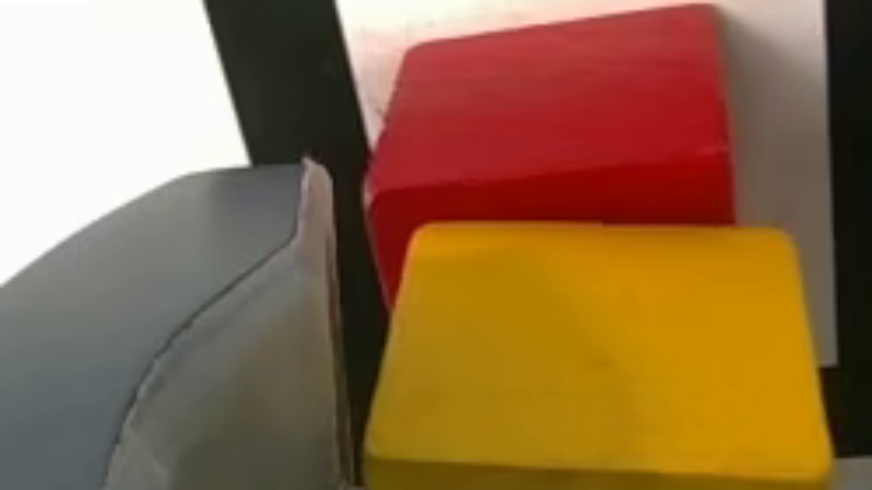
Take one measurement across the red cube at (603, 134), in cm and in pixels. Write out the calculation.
Actual size ≈ 4.1 cm
Edges: (370, 181), (731, 109)
Size in the image = √((731 − 370)² + (181 − 109)²) = 368 px
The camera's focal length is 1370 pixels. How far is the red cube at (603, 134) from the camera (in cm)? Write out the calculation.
Depth = focal length × actual size ÷ size in the image = 1370 × 4.1 ÷ 368 = 15.3 cm
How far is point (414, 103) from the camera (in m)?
0.168
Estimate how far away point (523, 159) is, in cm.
15.1
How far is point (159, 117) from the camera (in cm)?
19.7
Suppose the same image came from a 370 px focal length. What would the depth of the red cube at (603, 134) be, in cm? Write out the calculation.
Depth = focal length × actual size ÷ size in the image = 370 × 4.1 ÷ 368 = 4.1 cm
